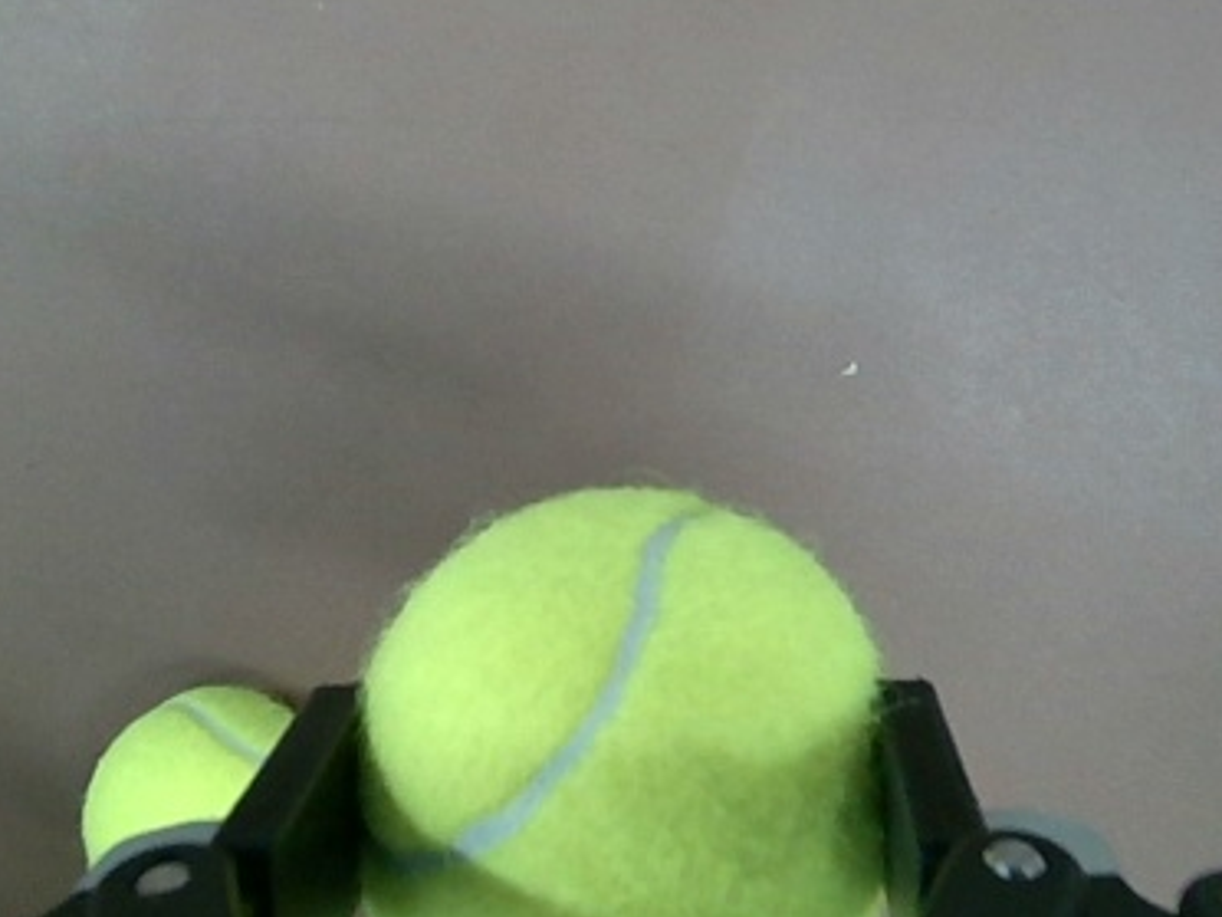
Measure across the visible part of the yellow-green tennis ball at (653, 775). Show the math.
Actual size ≈ 5.5 cm
Opposite edges: (367, 780), (873, 772)
Size in pixels = √((873 − 367)² + (780 − 772)²) = 506 px
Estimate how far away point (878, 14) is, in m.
0.405
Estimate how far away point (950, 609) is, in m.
0.398
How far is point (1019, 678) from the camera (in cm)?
39.6
